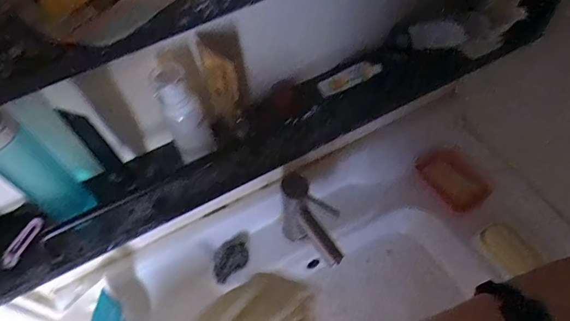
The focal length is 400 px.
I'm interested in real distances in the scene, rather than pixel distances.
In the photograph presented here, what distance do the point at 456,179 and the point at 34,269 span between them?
0.70m

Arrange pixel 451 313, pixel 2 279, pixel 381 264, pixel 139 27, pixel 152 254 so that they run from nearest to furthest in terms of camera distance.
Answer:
pixel 139 27, pixel 451 313, pixel 2 279, pixel 152 254, pixel 381 264

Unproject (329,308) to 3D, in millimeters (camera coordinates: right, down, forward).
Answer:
(81, 268, 726)

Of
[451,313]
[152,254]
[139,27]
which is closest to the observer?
[139,27]

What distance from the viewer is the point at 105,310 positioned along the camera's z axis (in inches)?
22.43

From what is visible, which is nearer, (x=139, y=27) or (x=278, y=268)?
(x=139, y=27)

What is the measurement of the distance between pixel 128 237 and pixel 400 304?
1.758ft

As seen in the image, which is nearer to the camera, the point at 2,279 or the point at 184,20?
the point at 184,20

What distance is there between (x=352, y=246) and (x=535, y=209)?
1.076ft

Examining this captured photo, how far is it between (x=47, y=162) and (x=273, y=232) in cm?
42.5

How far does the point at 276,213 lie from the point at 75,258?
1.192 ft

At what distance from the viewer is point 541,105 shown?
59.0 cm

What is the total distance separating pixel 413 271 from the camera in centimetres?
79.4

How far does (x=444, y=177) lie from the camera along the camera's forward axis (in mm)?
776

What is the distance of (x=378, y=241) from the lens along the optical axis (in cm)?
78.6

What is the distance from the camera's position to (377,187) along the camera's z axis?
2.741 feet

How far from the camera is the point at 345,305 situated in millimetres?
736

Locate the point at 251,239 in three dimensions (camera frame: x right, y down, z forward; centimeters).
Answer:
(-6.2, 14.7, 74.6)

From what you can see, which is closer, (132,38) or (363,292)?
(132,38)

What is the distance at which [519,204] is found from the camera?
70.0 centimetres

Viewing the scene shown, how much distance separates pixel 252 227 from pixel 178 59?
1.290ft

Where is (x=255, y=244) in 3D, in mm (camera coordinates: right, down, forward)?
(-56, 157, 747)

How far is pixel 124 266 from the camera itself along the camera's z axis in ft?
2.19
